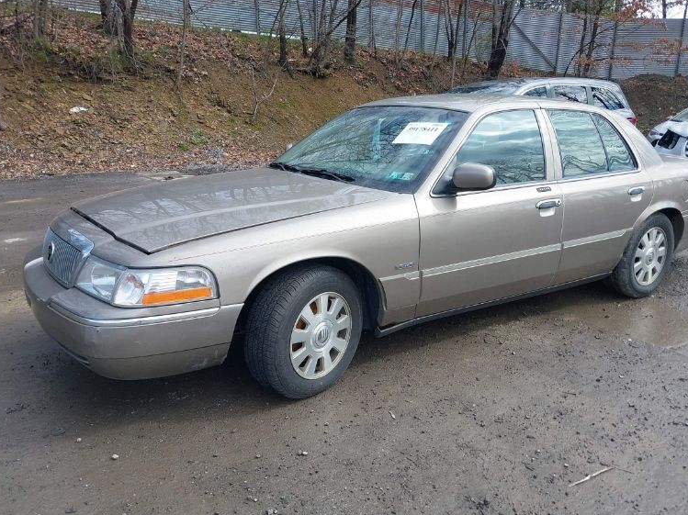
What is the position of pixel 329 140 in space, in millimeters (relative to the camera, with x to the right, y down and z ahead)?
(-106, -841, 4760)

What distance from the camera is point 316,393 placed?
3.64 meters

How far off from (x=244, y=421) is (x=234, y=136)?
39.1 ft

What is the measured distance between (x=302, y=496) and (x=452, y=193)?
6.47 feet

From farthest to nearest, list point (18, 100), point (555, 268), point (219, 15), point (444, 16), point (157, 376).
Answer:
1. point (444, 16)
2. point (219, 15)
3. point (18, 100)
4. point (555, 268)
5. point (157, 376)

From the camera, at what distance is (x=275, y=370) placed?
3393 mm

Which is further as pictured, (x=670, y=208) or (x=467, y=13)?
(x=467, y=13)

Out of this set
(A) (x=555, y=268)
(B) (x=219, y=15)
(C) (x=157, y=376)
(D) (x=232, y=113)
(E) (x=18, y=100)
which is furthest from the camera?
(B) (x=219, y=15)

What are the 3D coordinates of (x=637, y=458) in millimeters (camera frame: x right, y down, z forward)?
(1425, 978, 3180)

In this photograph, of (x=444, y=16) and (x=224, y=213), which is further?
(x=444, y=16)

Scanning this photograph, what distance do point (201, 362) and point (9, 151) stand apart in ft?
32.7

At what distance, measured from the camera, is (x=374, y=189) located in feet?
12.9

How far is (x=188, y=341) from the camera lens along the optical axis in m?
3.17

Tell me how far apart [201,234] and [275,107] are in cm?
1355

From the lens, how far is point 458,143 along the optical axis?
408 centimetres

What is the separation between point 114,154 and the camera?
12375mm

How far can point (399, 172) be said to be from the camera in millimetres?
4049

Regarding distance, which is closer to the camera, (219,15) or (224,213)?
(224,213)

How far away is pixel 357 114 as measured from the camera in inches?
193

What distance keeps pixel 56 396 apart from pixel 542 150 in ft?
11.2

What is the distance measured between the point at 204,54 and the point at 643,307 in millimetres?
13957

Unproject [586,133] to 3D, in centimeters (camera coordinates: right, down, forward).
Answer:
(181, -93, 491)

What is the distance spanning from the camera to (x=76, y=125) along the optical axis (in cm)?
1281
